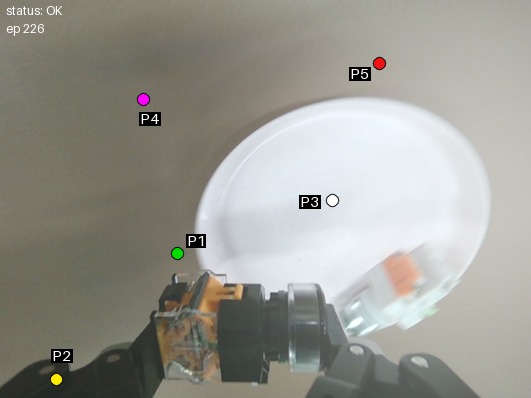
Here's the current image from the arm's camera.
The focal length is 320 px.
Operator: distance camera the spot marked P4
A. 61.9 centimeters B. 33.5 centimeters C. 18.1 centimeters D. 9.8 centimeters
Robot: C
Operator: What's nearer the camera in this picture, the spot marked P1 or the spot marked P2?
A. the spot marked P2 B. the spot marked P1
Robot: A
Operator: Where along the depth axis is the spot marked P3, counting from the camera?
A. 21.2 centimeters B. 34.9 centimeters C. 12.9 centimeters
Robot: A
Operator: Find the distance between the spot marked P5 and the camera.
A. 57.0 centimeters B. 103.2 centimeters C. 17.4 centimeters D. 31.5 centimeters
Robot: C
